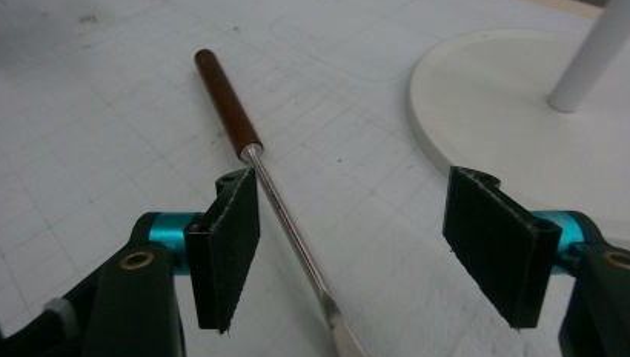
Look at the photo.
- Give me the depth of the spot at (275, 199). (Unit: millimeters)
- Roughly 188 millimeters.
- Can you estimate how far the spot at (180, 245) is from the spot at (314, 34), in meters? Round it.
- Roughly 0.28 meters.
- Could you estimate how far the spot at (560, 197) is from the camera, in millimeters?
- Roughly 179 millimeters.
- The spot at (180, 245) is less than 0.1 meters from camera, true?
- Yes.
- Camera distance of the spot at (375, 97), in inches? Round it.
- Roughly 10 inches.
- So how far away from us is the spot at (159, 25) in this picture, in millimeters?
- Roughly 329 millimeters.
